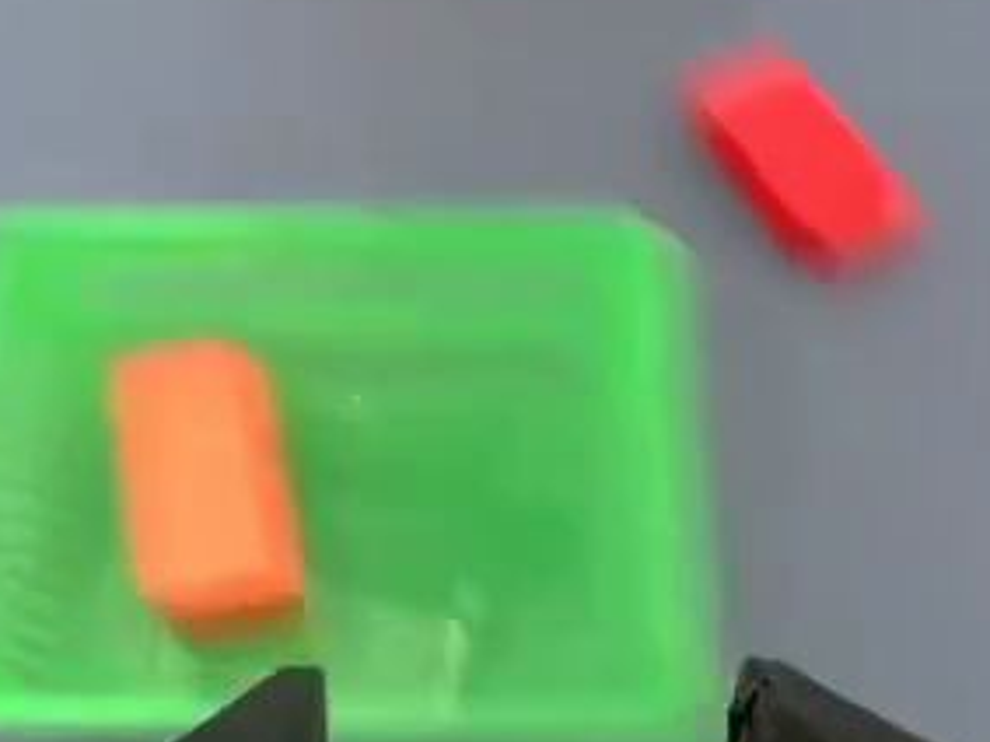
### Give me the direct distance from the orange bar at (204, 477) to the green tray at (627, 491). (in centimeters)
roughly 9.1 centimeters

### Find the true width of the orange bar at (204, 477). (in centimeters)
Probably around 3.7 centimeters.

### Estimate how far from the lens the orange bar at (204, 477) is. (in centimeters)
24.5 centimeters.

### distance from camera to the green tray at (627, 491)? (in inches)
It's roughly 9.6 inches from the lens.

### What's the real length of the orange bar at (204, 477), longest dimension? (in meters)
0.065 meters.

